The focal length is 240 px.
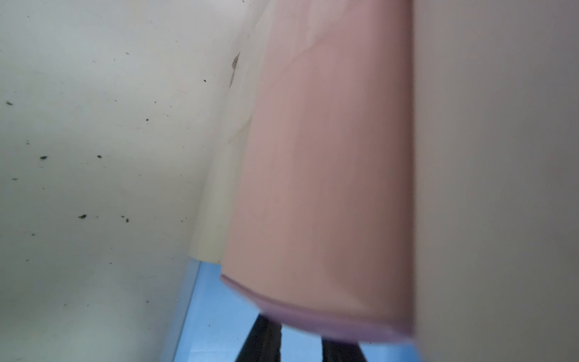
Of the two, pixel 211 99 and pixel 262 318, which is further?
pixel 211 99

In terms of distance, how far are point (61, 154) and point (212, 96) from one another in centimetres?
9.7

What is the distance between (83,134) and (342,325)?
17.1 centimetres

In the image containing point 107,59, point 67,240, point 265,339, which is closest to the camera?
point 265,339

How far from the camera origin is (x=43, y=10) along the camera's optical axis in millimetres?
150

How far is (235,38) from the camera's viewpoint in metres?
0.211

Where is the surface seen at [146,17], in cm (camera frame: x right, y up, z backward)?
(-10.5, 11.4, -17.9)

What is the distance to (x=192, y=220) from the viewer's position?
168 millimetres

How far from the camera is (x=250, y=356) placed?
0.067m

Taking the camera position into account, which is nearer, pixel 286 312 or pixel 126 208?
pixel 286 312

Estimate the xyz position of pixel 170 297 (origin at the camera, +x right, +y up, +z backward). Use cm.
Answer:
(-7.3, -6.7, -15.4)

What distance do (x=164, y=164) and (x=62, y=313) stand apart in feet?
0.286

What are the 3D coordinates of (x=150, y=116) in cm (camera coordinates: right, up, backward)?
(-9.4, 4.2, -16.8)

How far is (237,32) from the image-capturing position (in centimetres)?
21.3

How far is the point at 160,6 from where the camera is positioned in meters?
0.185

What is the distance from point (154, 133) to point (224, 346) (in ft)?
0.460

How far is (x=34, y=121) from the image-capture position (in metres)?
0.139

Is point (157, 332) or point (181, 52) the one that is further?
point (181, 52)

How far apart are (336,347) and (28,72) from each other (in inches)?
8.04

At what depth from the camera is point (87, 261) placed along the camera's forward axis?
5.47 inches

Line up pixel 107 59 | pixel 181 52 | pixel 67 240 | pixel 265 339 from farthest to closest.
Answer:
pixel 181 52, pixel 107 59, pixel 67 240, pixel 265 339

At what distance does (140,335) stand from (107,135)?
0.370 ft

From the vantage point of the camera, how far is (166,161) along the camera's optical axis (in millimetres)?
167
